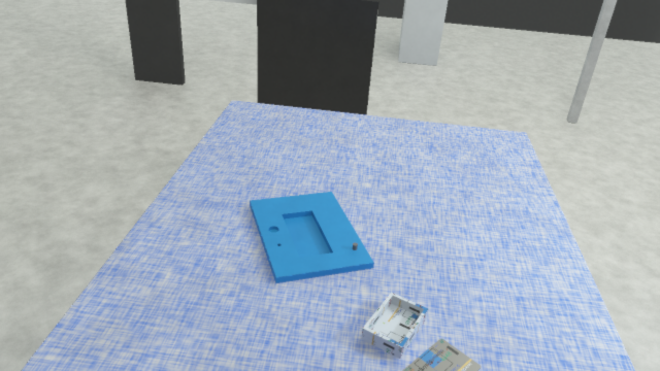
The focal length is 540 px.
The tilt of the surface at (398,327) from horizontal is 0°.
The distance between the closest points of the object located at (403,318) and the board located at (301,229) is 3 inches.
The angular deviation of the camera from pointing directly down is 59°.
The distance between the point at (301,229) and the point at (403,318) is 9 inches.
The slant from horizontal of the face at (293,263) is 0°.
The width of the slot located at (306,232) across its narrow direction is 2 inches.
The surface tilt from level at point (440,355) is 0°.
